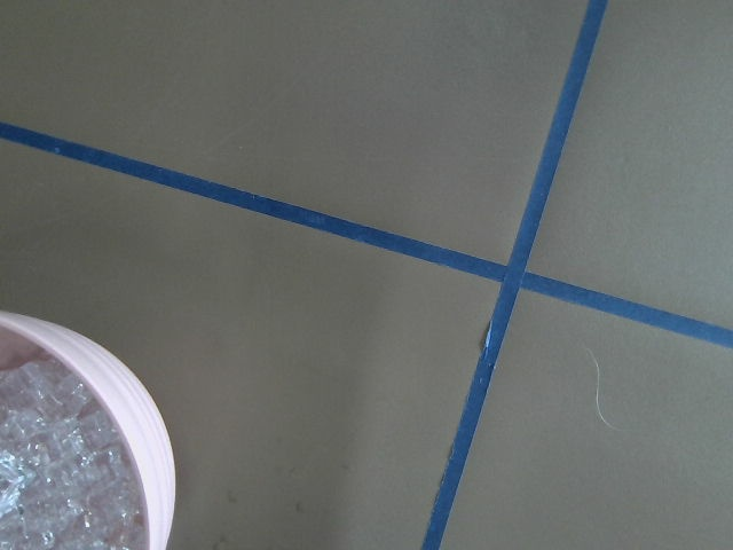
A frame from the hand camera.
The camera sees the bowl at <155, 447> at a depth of 25.7 centimeters.
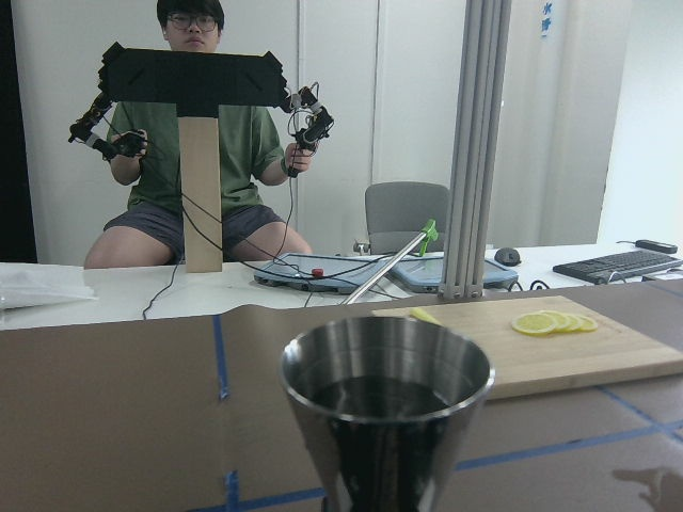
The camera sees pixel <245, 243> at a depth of 155.9 centimeters.
